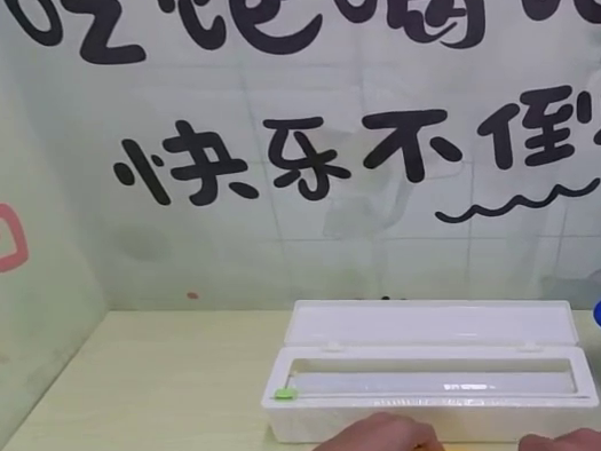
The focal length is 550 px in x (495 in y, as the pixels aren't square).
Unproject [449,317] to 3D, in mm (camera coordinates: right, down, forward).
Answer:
(172, 119, 621)

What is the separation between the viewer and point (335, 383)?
587 mm

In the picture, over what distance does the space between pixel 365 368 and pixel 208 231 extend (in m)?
0.281

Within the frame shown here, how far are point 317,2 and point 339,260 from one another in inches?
13.47

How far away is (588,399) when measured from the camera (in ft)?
1.632

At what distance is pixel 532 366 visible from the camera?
551 mm

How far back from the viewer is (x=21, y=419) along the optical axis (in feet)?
2.288

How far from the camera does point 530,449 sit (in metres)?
0.384

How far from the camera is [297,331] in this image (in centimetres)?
64.6

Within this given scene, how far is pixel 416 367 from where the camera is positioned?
58.6 cm

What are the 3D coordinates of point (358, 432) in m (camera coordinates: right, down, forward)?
(0.046, 0.188, 0.445)

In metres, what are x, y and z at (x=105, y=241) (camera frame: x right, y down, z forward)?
(-0.234, 0.024, 0.778)

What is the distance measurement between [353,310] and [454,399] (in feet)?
0.583

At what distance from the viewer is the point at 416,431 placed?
1.493 ft

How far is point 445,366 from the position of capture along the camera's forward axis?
0.577 metres
